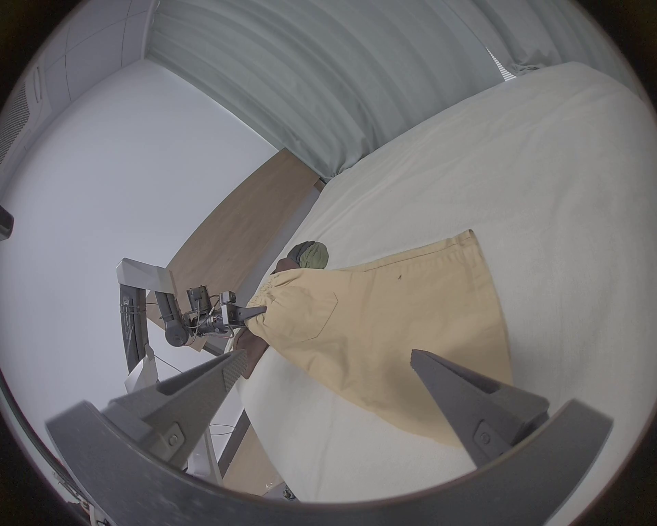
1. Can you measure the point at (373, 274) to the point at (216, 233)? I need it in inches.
37.3 in
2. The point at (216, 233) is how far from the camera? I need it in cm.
91.2 cm
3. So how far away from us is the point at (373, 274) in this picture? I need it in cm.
33.9 cm
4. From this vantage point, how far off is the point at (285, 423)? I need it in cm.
26.1 cm
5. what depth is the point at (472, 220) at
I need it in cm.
23.7 cm
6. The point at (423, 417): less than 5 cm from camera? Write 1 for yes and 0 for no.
0
